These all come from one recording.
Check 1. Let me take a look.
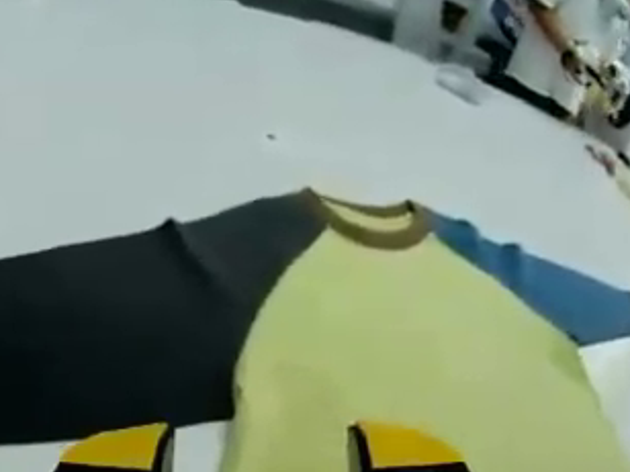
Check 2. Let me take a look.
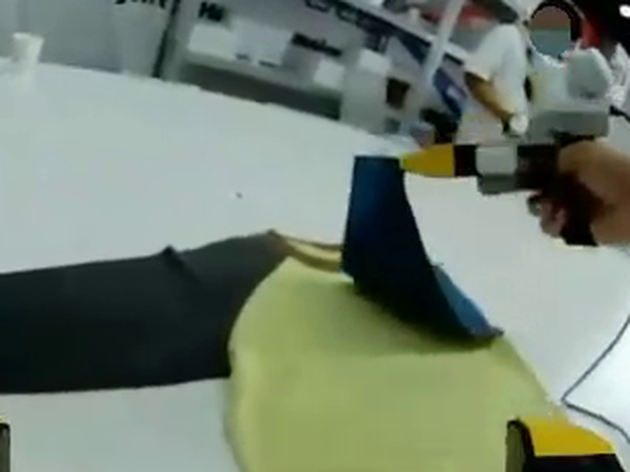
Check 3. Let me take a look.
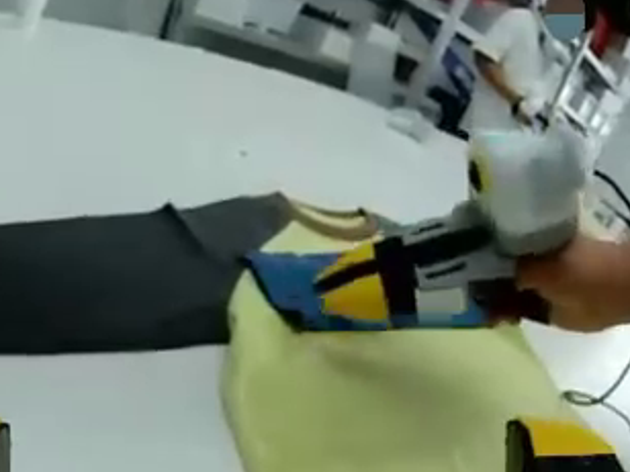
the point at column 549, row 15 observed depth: 149.3 cm.
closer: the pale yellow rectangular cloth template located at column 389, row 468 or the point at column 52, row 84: The pale yellow rectangular cloth template located at column 389, row 468.
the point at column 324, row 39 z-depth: 228.1 cm.
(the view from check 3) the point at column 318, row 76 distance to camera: 270.8 cm.
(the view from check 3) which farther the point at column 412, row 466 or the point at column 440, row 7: The point at column 440, row 7.
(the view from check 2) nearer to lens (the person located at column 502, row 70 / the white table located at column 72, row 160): The white table.
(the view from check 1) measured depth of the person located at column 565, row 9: 125.8 cm.
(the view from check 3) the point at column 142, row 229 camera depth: 32.1 cm.
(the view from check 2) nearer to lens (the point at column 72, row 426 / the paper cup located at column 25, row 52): The point at column 72, row 426.
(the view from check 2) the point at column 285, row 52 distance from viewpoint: 241.3 cm.
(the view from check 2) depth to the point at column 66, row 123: 55.1 cm.
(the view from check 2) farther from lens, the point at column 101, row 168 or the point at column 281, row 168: The point at column 281, row 168.
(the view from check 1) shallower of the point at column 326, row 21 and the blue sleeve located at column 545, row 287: The blue sleeve located at column 545, row 287.
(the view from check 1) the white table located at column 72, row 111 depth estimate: 35.9 cm.
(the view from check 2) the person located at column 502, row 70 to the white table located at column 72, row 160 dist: 164.1 cm.
